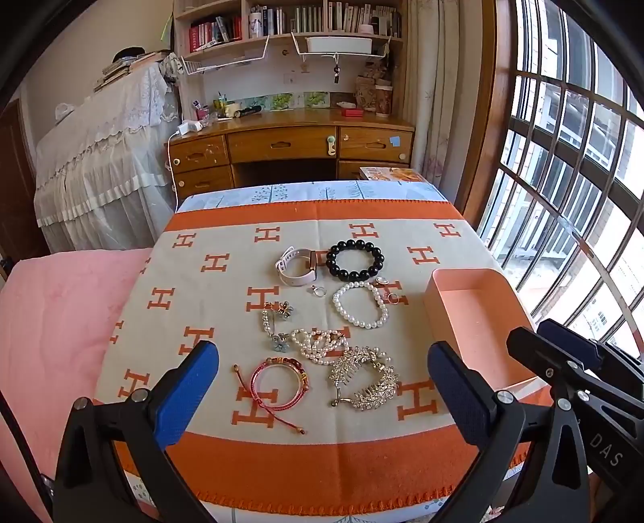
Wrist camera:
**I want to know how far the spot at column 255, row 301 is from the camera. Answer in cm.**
33.2 cm.

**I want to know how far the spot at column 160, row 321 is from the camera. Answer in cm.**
30.5 cm.

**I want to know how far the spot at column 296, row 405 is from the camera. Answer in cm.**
23.2 cm.

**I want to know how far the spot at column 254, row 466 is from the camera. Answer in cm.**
18.2 cm.

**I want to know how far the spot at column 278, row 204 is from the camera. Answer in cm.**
51.5 cm.

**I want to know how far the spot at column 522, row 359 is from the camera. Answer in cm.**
9.9 cm.

